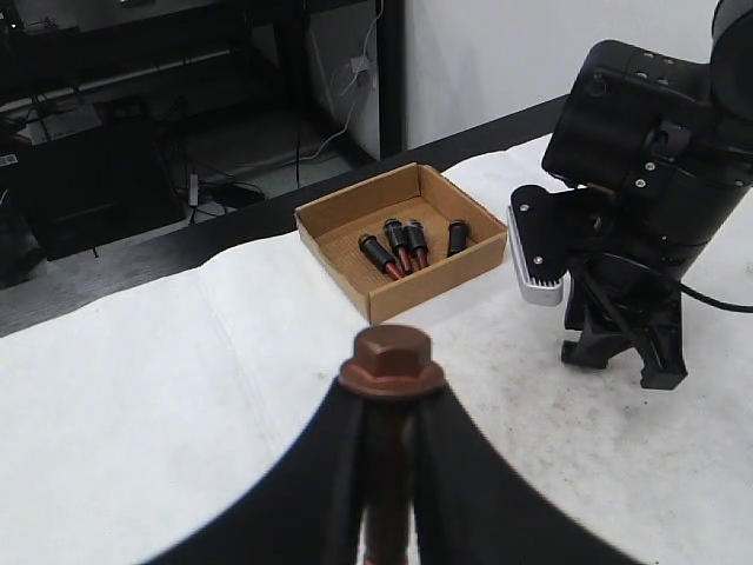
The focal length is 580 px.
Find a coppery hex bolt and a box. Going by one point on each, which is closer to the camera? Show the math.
Coppery hex bolt: at (391, 367), depth: about 10.5 cm
Box: at (408, 193), depth: about 64.9 cm
Compare the depths: 10.5 < 64.9
Closer to the camera: coppery hex bolt
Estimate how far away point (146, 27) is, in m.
1.298
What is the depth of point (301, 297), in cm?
54.8
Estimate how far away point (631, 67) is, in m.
0.318
